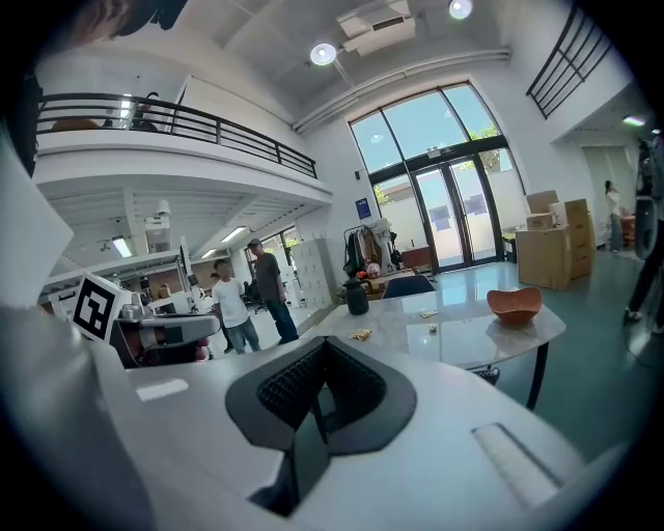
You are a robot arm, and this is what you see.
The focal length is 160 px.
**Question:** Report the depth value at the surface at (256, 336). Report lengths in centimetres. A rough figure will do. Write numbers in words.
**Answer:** Two hundred two centimetres

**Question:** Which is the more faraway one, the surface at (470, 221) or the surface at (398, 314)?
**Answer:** The surface at (470, 221)

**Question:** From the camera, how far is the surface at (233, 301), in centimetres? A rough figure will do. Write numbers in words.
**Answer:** One hundred eighty-seven centimetres

